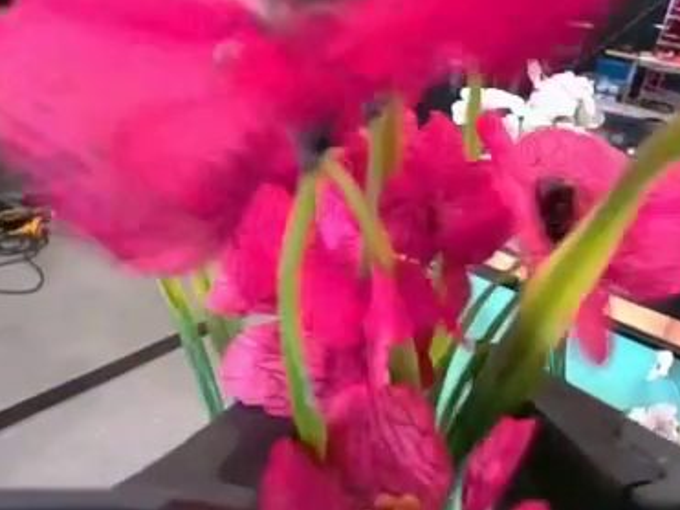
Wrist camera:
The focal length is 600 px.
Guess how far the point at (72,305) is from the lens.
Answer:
The depth is 2.051 m.
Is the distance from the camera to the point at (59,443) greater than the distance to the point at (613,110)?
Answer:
Yes.
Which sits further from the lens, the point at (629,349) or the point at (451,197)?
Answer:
The point at (629,349) sits farther back.
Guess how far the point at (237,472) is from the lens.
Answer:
The camera is 0.061 m from the point at (237,472).
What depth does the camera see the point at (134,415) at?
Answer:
It's 1.611 m away.
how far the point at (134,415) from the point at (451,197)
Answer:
Somewhere around 1.685 m.
